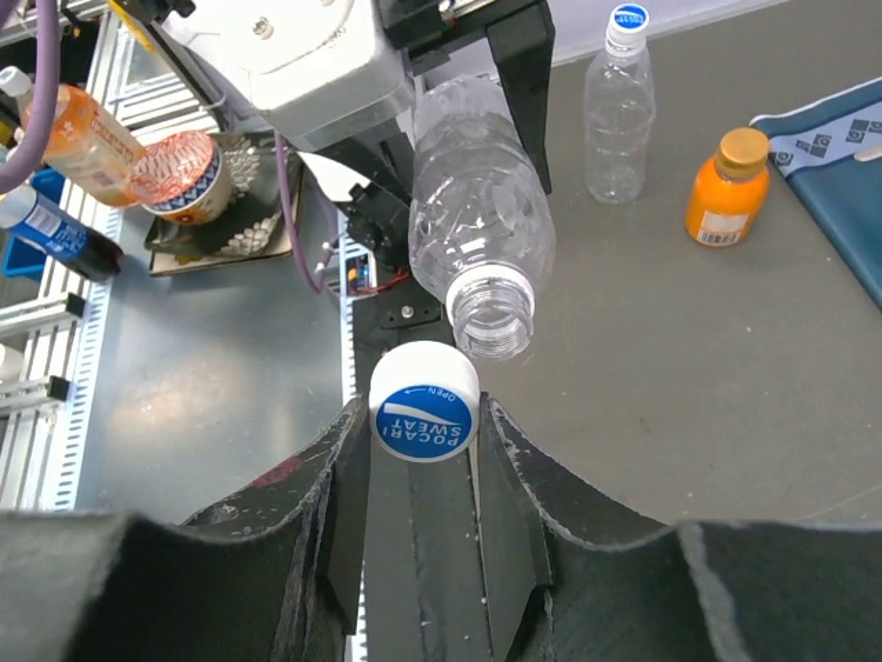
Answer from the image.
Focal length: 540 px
I'm trying to figure out which is smaller in real life, the white round cap at (423,399) or the small orange bottle at (731,189). Which is it?
=> white round cap
Direction check: does moving the small orange bottle at (731,189) to the white round cap at (423,399) mean going left or right in the image?
=> left
To bring the white round cap at (423,399) over to the small orange bottle at (731,189), does the robot need to move it down or up in the image?
=> up
Using the small orange bottle at (731,189) as the baseline, is the white round cap at (423,399) closer to the camera or farther from it?
=> closer
